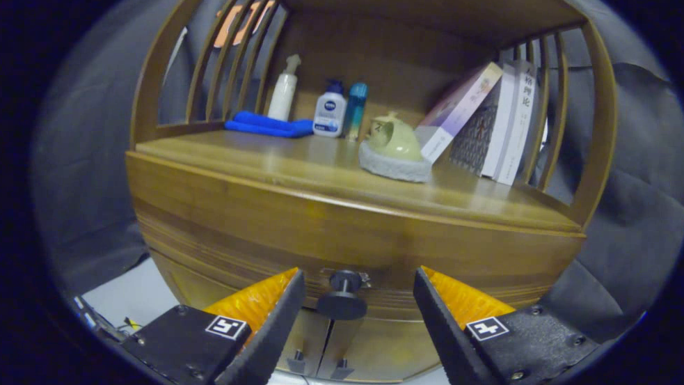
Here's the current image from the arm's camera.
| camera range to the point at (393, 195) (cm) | 15.7 |
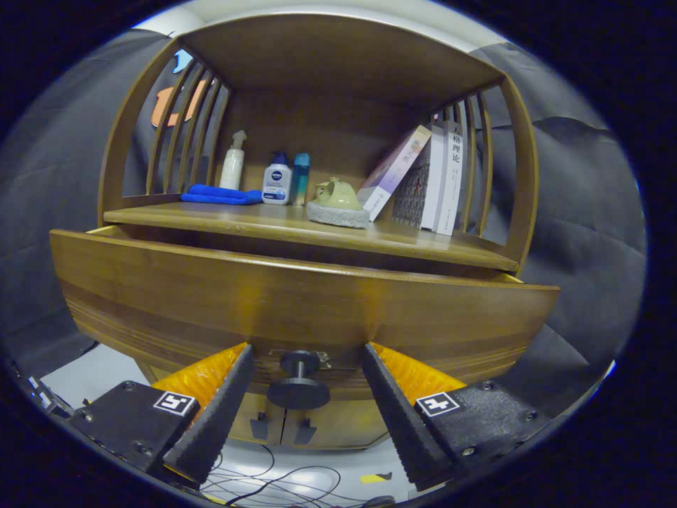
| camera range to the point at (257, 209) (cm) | 33.0 |
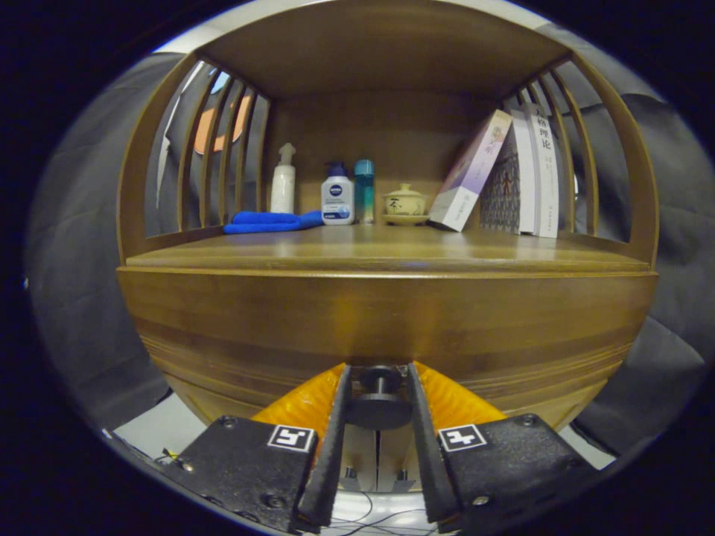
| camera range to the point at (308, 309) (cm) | 13.4 |
